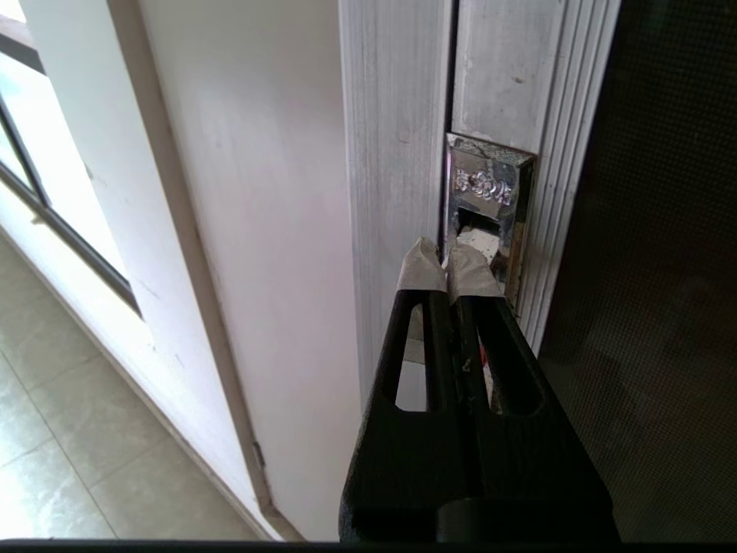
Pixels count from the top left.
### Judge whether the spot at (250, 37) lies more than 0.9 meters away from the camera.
nope

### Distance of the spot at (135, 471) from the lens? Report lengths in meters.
about 1.736 meters

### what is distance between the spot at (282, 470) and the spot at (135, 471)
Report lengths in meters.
about 0.860 meters

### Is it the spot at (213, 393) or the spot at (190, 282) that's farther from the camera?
the spot at (213, 393)

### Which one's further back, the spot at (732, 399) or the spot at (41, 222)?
the spot at (41, 222)

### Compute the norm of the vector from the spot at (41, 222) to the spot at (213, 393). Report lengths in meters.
about 1.330 meters

